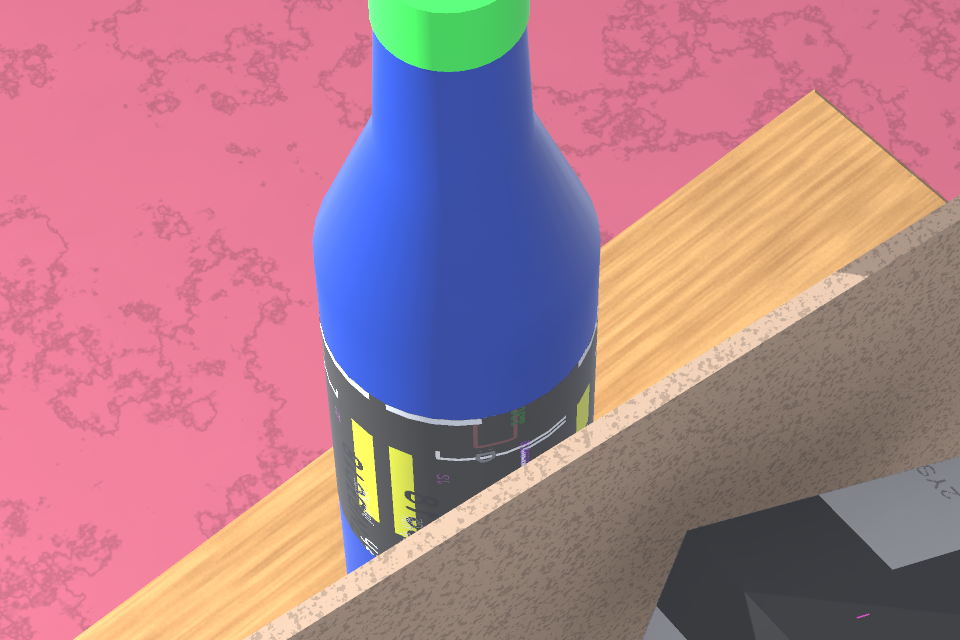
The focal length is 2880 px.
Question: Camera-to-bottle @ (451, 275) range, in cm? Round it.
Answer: 57 centimeters

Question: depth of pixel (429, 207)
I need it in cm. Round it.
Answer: 56 centimeters

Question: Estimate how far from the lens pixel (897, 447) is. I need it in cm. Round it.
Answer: 63 centimeters

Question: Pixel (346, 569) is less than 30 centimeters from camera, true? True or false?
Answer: False

